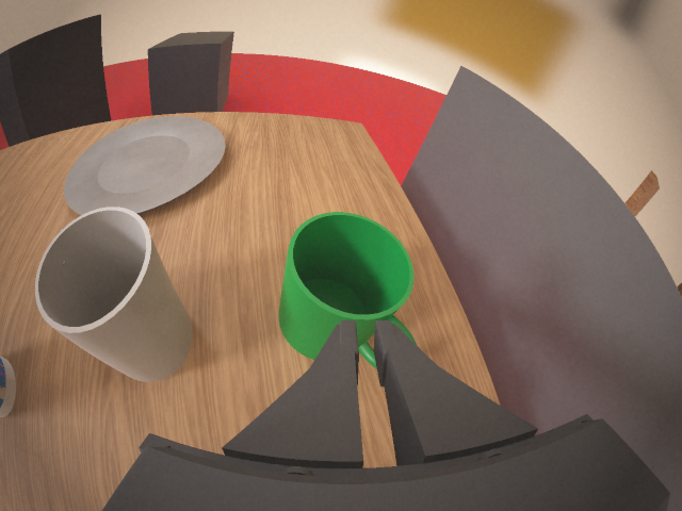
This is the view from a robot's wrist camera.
- As viewed from the wrist camera, by how much is the plate located at (144, 164) above or below the gripper's line?
(A) 123 millimeters down (B) 123 millimeters up
- B
- What is the lateral distance, with direction, from the gripper tips to the mug located at (343, 280)?
- 9 millimeters to the left
- For alignment with the plate located at (144, 164), what lateral step should the arm take?
(A) 281 millimeters to the left (B) 281 millimeters to the right
- A
- wrist camera vertical offset from the gripper's centerline to the mug located at (100, 281)
- 11 millimeters up
- From the wrist camera, does the mug located at (100, 281) show up left or right of the gripper?
(A) right (B) left
- B
- vertical offset of point (285, 119) from the tool axis in the gripper's frame?
(A) 214 millimeters down (B) 214 millimeters up
- B
- Can you tell which is nearer the fingertips, point (345, 280) or point (283, 367)?
(A) point (283, 367) (B) point (345, 280)
- A
